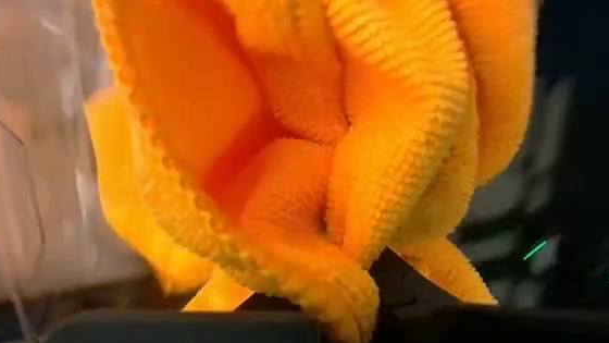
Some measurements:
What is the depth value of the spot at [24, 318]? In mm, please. ~249 mm.
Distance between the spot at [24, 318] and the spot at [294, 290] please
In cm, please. ~28.8 cm.
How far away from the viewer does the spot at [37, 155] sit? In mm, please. ~241 mm.
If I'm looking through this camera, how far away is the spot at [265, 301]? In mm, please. ~61 mm.
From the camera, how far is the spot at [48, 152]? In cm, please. ~24.3 cm.
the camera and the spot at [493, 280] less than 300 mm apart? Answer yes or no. No.
